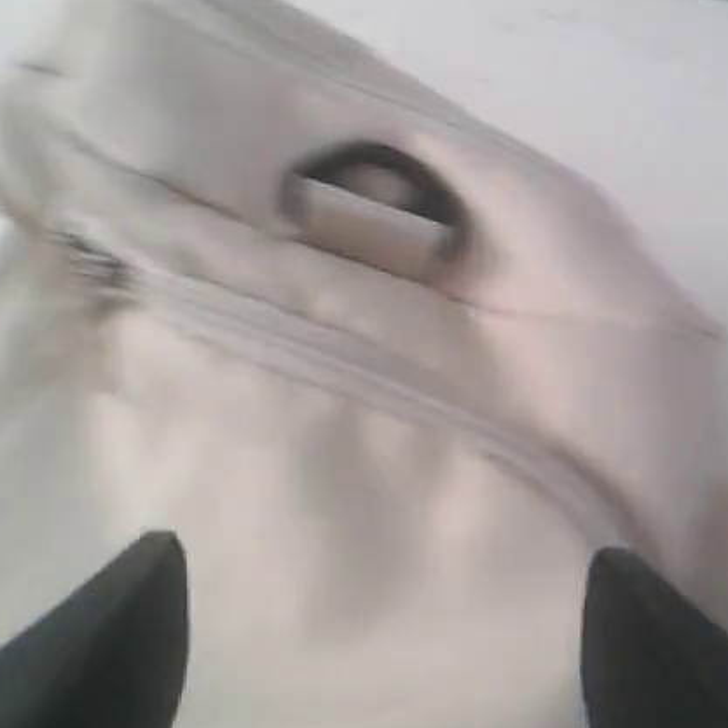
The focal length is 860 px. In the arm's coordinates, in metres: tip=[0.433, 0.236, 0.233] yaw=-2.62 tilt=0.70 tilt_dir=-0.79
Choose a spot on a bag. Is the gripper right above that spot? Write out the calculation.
Bag: pixel (102, 369)
Spot straight below the gripper: (499, 641)
Offset right in the image ≈ -0.130 m
Offset up in the image ≈ 0.087 m
Image right, in the arm's axes = (cos(yaw), sin(yaw)) = (cos(-2.62), sin(-2.62)) = (-0.867, -0.498)
Image up, in the arm's axes = (-sin(yaw), cos(yaw)) = (0.498, -0.867)
Move = offset right × image right + offset up × image up = -0.130 × (-0.867, -0.498) + 0.087 × (0.498, -0.867) = (0.156, -0.011) m
Goal = tip + move = (0.433, 0.236) + (0.156, -0.011) = (0.589, 0.225) m
Length of the move = √(0.156² + (-0.011)²) = 0.156 m
Lined up (within 0.02 m)? 0.156 ≥ 0.02, so no
